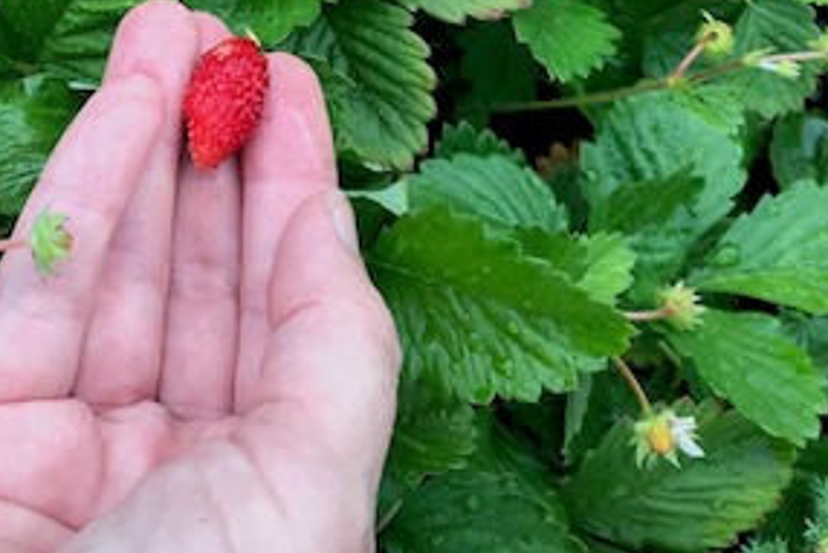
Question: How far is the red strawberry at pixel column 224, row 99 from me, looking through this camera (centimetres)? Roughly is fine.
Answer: 37

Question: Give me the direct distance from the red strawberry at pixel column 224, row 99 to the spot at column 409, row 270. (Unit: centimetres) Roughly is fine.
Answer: 5

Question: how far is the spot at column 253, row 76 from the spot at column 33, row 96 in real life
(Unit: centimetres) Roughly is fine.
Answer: 4

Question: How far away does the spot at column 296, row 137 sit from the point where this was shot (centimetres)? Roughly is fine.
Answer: 38

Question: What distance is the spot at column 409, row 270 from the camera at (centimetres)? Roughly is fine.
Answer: 38

